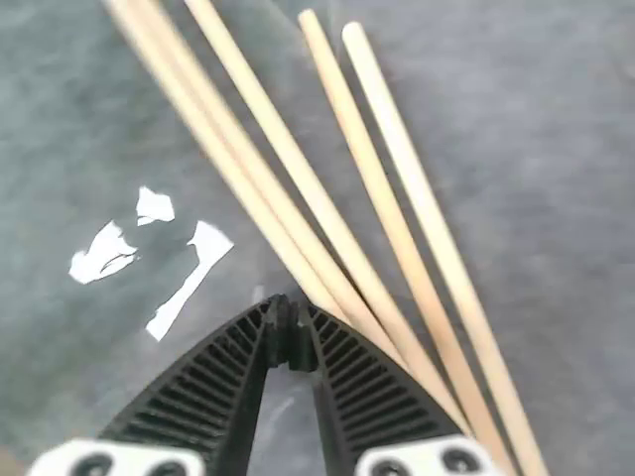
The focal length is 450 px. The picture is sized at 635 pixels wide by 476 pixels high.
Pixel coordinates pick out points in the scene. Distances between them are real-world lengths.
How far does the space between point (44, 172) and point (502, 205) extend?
0.126m

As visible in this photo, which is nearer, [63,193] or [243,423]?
[243,423]

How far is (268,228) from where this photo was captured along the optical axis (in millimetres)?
115

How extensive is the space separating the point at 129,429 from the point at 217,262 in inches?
2.01

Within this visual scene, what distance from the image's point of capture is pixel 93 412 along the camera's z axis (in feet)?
0.431

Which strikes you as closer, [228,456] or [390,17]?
[228,456]

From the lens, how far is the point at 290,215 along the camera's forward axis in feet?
0.374

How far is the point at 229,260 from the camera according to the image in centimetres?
12.4

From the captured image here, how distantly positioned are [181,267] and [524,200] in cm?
9.3

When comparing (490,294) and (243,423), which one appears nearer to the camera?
(243,423)

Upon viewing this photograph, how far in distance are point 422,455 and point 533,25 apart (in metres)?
0.103

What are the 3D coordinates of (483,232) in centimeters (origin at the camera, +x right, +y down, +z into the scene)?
(4.4, 0.0, 11.7)

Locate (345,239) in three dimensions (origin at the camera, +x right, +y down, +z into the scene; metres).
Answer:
(0.009, 0.002, 0.116)

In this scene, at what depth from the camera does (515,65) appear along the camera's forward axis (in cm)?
11.4

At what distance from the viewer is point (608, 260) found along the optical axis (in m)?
0.114

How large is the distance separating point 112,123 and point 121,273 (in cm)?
4.2

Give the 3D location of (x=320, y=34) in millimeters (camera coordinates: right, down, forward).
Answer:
(2, -51, 117)

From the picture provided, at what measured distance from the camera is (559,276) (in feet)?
0.379

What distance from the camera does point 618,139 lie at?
112 millimetres

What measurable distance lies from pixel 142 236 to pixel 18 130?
0.047 meters

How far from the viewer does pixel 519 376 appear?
0.388 feet
